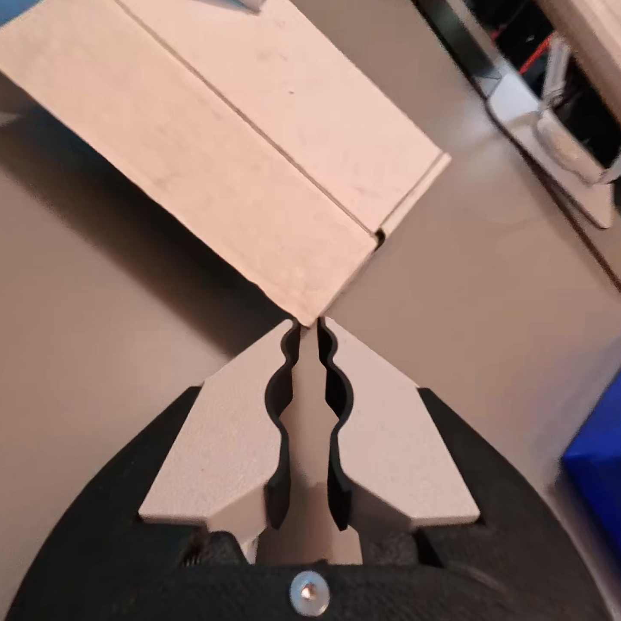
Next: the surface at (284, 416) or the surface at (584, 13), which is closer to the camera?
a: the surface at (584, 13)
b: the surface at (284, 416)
b: the surface at (284, 416)
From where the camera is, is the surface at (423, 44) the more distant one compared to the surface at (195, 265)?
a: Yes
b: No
a: Yes
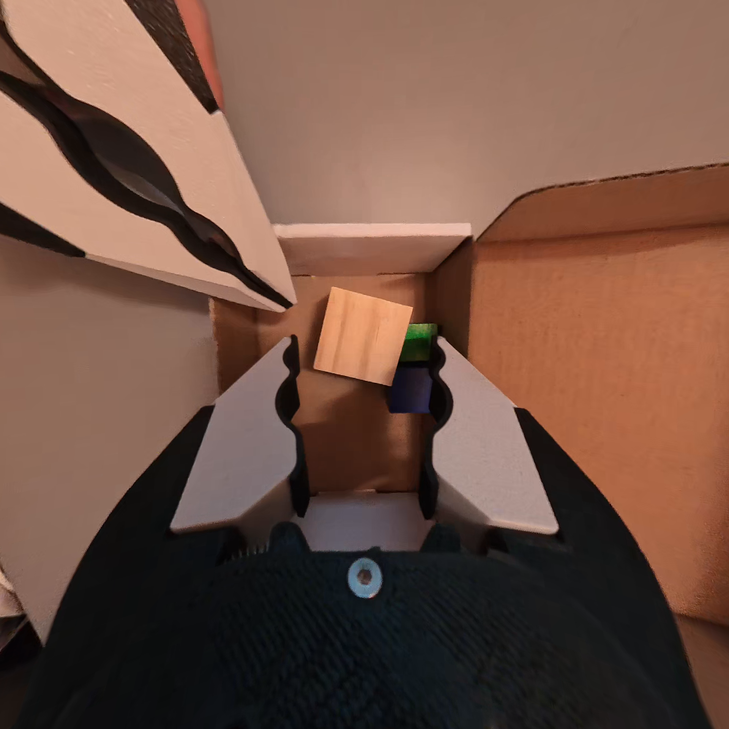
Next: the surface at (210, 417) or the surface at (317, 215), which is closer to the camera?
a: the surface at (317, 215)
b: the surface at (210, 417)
b: the surface at (210, 417)
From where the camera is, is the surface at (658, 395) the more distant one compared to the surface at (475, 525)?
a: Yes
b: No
a: Yes
